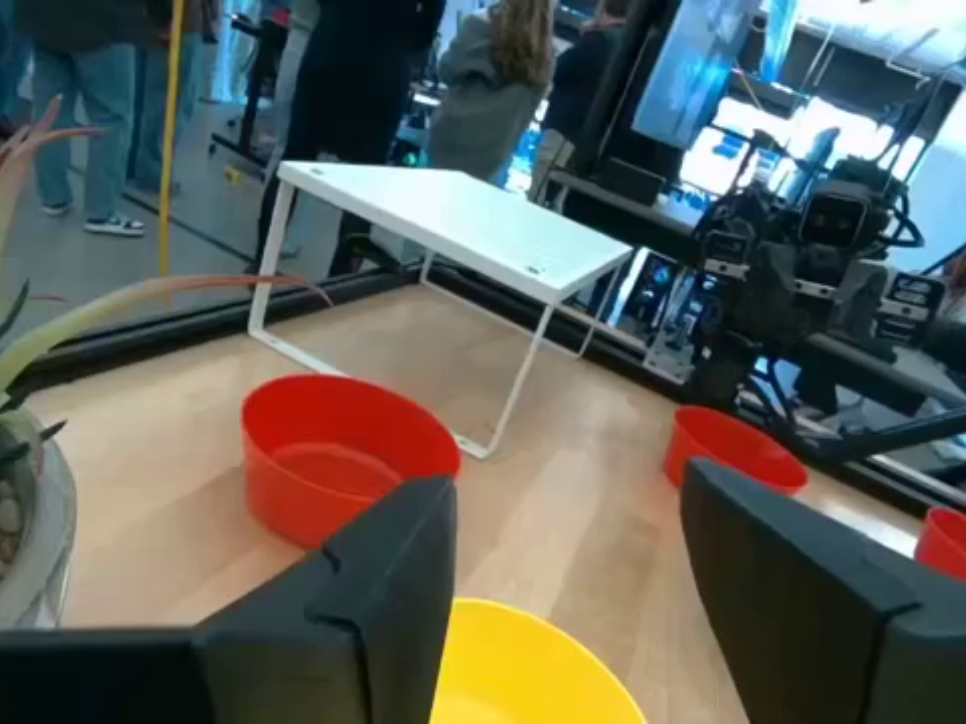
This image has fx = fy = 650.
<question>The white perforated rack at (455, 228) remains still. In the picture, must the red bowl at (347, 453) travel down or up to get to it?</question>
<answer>up</answer>
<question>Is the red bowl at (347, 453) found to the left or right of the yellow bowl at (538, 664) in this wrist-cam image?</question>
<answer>left</answer>
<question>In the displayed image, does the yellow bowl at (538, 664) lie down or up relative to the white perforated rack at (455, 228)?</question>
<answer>down</answer>
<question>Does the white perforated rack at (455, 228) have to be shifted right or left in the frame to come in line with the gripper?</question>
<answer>right</answer>
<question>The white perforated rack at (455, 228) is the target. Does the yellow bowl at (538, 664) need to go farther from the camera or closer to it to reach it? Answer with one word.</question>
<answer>farther</answer>
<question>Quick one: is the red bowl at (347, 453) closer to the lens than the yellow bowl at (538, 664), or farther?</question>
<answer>farther</answer>
